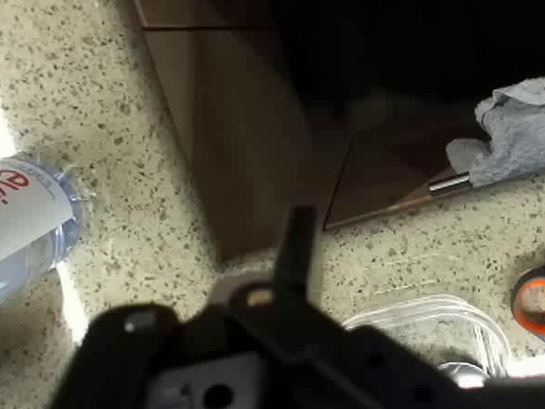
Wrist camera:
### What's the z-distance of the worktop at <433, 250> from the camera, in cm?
Maybe 45cm.

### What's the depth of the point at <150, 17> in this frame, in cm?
About 51cm from the camera.

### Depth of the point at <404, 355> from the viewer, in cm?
I'd say 9cm.

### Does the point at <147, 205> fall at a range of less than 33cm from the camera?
No.

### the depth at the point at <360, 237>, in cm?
46cm.

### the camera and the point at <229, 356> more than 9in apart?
No.

